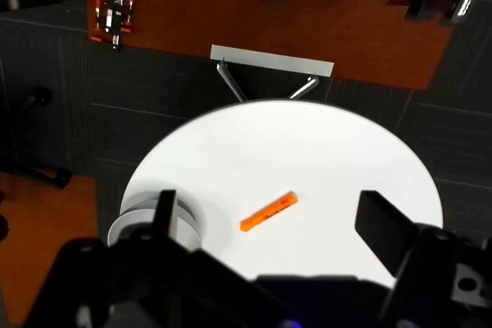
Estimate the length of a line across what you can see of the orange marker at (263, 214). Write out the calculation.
True span ≈ 11.6 cm
Endpoints: (240, 228), (296, 195)
Apparent span = sqrt((296 - 240)^2 + (228 - 195)^2) = 65 px
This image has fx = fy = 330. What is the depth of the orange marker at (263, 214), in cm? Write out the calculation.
Depth = focal length * true span / apparent span = 330 * 11.6 / 65 = 58.9 cm
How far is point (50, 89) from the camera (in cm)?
132.0
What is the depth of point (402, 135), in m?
1.291
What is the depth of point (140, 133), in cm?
136.5
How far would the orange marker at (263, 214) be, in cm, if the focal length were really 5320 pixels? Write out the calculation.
Depth = focal length * true span / apparent span = 5320 * 11.6 / 65 = 949.4 cm
